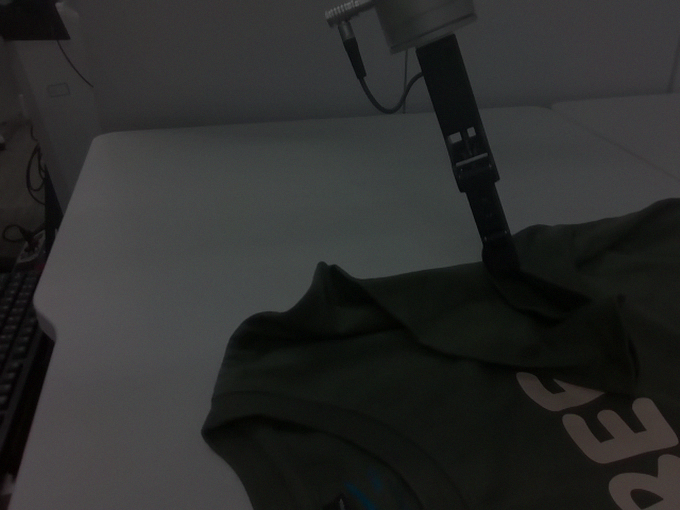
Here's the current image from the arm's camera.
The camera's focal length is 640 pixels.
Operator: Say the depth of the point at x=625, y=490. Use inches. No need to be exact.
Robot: 12 in.
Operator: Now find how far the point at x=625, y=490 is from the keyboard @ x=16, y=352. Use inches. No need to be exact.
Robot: 25 in.
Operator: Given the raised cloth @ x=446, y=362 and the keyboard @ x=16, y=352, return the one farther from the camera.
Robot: The keyboard.
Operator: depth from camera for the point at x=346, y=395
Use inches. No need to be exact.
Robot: 14 in.
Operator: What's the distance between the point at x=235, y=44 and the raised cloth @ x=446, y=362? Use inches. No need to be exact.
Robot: 21 in.
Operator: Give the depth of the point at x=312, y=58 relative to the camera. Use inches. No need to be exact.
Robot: 32 in.
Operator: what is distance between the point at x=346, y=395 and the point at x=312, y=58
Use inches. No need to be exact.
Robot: 22 in.
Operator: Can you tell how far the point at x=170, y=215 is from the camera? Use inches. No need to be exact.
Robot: 23 in.
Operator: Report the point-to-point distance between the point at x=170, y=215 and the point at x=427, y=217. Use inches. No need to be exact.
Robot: 9 in.
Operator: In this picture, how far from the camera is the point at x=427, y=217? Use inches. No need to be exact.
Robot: 23 in.
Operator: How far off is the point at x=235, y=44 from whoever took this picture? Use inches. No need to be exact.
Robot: 31 in.
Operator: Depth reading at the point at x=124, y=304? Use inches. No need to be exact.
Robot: 18 in.
